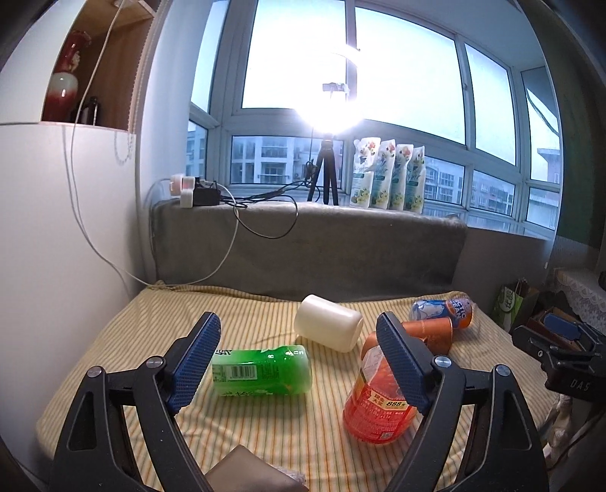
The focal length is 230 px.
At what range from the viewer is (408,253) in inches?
21.09

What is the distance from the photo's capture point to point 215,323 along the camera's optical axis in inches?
4.22

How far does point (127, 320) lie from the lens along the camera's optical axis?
1.139 ft

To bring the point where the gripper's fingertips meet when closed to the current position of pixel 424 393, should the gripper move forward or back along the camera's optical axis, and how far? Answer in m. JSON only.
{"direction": "back", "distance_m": 0.072}

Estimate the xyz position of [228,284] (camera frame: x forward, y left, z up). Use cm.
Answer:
(52.4, 16.5, -7.5)

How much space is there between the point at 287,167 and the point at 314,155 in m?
0.16

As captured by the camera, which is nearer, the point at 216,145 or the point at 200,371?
the point at 200,371

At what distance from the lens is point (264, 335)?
377 millimetres

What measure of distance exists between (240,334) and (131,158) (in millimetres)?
483

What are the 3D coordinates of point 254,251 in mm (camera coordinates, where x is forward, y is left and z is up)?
(509, 98, 2)

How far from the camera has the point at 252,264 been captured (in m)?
0.52

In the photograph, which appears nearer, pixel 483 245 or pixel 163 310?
pixel 163 310

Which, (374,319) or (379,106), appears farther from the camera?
(379,106)

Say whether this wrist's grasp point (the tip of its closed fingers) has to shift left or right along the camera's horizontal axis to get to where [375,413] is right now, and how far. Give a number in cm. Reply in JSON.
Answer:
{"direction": "right", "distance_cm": 7.1}

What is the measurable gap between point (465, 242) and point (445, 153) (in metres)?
0.99

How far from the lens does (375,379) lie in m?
0.17

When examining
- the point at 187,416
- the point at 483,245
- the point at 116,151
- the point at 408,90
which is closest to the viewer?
the point at 187,416

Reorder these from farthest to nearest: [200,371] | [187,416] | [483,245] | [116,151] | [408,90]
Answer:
[408,90]
[483,245]
[116,151]
[187,416]
[200,371]

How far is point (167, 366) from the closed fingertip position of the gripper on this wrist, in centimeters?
7.9

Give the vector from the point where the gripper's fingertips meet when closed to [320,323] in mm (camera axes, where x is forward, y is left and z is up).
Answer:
(204, -33, -71)

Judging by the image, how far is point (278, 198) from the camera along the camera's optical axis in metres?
0.57

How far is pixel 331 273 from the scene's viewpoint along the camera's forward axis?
0.53 metres

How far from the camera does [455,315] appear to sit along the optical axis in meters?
0.35

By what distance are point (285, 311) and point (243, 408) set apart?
9.29 inches

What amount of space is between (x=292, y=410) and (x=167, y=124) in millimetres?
759

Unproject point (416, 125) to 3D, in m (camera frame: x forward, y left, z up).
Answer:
(1.149, -0.719, 0.774)

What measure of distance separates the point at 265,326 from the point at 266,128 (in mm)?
1075
